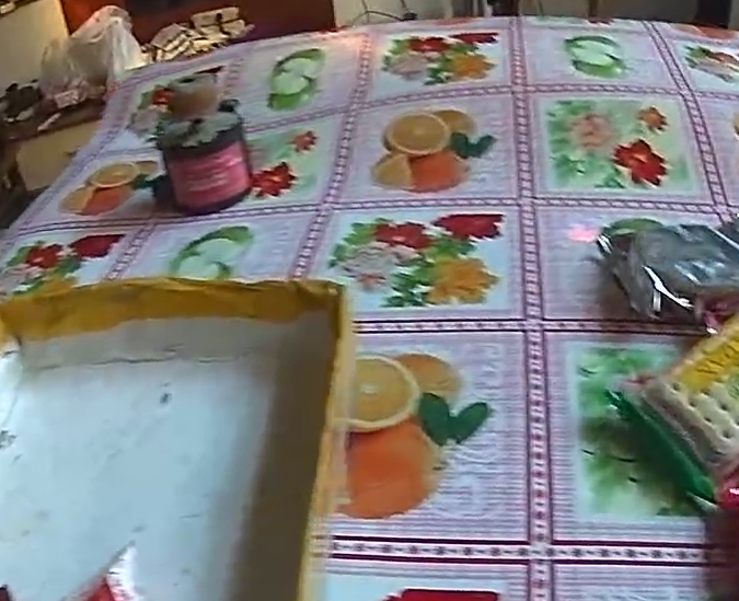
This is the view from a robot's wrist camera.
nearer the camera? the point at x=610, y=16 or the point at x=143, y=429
Comparing how far the point at x=610, y=16 and the point at x=143, y=429 are from the camera, the nearer is the point at x=143, y=429.

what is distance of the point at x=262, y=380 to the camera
The point at x=262, y=380 sits 29.6 cm from the camera.

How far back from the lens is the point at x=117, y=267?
The range from the camera to the point at x=117, y=267 is 40.3 cm.

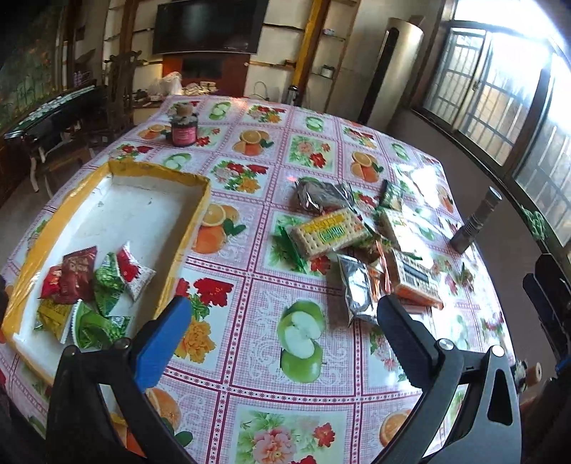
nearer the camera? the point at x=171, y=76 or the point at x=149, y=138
Comparing how far the point at x=171, y=76 and the point at x=149, y=138 are from the camera, the nearer is the point at x=149, y=138.

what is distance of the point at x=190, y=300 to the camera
The point at x=190, y=300 sits 19.6 cm from the camera.

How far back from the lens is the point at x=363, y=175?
The range from the camera to the point at x=363, y=175 is 41.9 cm.

